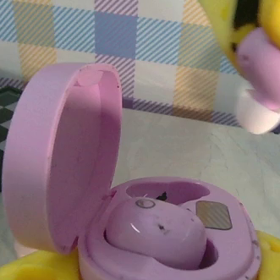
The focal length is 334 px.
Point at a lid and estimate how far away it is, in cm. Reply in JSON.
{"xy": [63, 155], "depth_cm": 7.4}
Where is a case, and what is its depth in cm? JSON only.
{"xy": [165, 265], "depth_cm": 6.1}
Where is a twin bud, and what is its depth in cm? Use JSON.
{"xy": [156, 232], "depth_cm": 6.3}
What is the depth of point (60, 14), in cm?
67.5
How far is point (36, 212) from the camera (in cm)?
5.5
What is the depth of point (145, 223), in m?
0.065
